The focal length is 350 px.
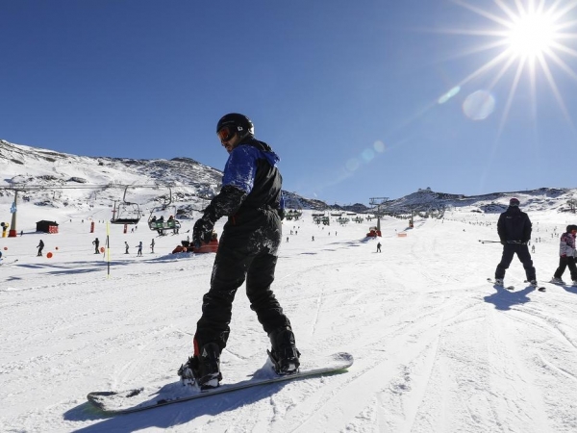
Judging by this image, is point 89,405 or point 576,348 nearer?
point 89,405

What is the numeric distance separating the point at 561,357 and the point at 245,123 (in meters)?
3.17

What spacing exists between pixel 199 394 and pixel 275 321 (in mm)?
749

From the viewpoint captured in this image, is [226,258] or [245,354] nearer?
[226,258]

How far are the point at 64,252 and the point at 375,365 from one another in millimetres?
27940

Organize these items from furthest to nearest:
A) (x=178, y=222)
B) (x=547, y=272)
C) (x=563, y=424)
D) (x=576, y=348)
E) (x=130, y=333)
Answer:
(x=178, y=222)
(x=547, y=272)
(x=130, y=333)
(x=576, y=348)
(x=563, y=424)

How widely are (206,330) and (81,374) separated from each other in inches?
43.3

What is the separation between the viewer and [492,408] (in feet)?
6.70

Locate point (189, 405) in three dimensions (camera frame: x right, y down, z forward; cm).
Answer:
(-61, 116, 216)

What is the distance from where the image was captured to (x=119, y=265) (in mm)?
15001

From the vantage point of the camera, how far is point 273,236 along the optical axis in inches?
109

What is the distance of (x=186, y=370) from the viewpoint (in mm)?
2412

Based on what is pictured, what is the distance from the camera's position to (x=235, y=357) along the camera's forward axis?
3.06 m

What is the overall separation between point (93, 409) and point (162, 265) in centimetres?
1282

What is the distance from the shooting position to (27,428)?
1.90 metres

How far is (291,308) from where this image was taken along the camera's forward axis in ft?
17.0

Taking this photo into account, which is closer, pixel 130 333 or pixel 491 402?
pixel 491 402

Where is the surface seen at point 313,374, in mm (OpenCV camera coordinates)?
(187, 1177, 2620)

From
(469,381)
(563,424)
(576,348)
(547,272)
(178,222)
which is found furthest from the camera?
(178,222)

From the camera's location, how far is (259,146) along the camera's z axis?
2759 millimetres

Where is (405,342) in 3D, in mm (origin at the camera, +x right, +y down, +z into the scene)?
(1106, 1191, 3351)

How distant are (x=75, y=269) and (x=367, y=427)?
1417cm

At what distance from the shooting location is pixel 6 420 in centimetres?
198
